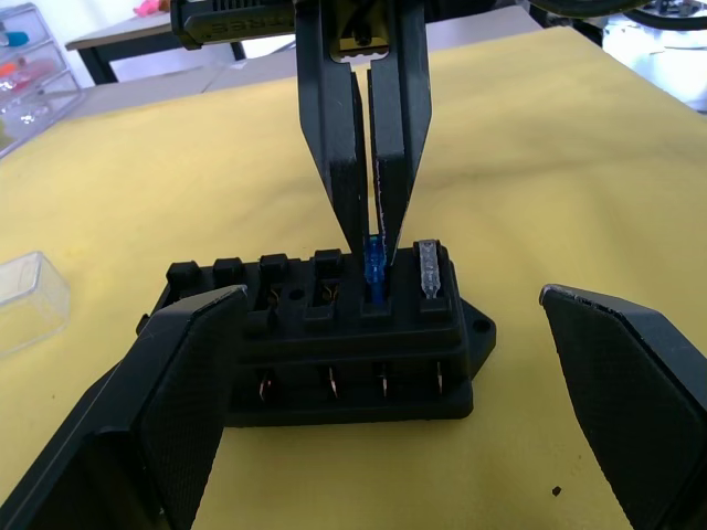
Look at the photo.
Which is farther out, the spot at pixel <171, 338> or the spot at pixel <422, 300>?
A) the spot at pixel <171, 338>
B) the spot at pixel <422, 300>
B
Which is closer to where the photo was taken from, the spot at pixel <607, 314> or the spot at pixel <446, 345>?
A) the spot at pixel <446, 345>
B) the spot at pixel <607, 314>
B
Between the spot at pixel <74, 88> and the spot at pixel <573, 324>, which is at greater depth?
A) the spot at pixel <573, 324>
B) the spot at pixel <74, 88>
B
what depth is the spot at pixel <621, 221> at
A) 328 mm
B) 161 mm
B
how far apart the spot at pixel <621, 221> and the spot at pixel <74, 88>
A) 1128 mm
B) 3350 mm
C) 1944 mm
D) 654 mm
D
